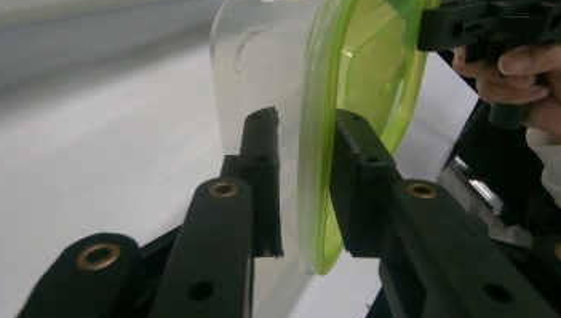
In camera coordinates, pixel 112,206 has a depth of 18 centimetres.
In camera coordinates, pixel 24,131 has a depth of 18 centimetres.
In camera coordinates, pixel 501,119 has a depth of 26 centimetres.
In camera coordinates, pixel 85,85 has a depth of 21 centimetres.
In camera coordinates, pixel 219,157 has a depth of 23 centimetres.
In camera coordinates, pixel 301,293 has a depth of 21 centimetres.
